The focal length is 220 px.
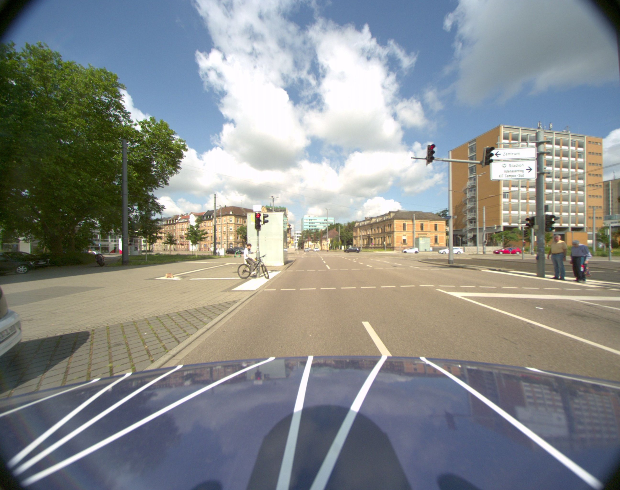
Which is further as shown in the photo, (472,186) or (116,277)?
(472,186)

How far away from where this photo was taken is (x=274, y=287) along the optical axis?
29.1ft

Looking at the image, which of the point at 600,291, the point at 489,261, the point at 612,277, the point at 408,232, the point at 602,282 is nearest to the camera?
the point at 600,291

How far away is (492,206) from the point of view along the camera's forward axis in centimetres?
6842

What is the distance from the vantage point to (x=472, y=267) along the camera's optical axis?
52.5 feet

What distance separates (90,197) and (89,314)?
1856 centimetres

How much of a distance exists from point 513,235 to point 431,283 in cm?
7449

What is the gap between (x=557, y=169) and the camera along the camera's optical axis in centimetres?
7096

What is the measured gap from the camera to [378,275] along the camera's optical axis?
37.4ft

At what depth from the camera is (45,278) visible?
11.8 meters

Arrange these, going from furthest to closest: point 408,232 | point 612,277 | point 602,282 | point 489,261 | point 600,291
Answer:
point 408,232 > point 489,261 > point 612,277 > point 602,282 > point 600,291

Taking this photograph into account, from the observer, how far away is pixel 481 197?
7192cm

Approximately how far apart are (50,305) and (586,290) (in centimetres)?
1818

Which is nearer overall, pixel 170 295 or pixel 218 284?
pixel 170 295

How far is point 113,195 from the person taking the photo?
22286 millimetres

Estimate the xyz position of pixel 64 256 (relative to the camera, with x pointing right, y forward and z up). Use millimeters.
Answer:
(-24502, 21605, -891)

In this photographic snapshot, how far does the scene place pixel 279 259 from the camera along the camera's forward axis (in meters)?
16.9

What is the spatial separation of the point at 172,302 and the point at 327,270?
30.5ft

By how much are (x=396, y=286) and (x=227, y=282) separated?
7.68 metres

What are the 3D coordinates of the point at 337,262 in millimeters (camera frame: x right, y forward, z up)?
(2532, 20751, -1473)

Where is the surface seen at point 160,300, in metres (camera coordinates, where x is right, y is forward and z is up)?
(-4.98, 7.18, -1.75)

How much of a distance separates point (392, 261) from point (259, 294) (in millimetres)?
19159

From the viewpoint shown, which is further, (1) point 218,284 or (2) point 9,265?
(2) point 9,265
